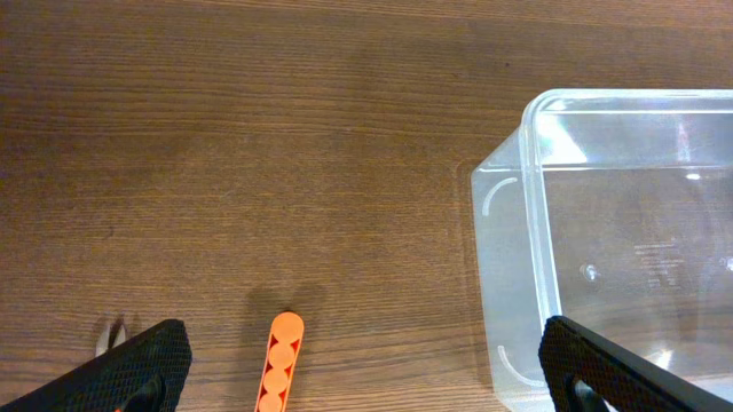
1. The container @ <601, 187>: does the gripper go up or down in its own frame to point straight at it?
down
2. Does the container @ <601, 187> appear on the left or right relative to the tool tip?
right
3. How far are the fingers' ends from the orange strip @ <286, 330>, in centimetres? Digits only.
13.8
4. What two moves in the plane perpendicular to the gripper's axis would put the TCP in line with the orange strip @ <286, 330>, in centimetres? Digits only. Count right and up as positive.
-4.7, -9.0
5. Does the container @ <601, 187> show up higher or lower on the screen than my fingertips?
higher
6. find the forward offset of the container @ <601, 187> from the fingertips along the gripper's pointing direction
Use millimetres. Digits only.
195
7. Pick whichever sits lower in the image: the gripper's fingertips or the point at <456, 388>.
the point at <456, 388>
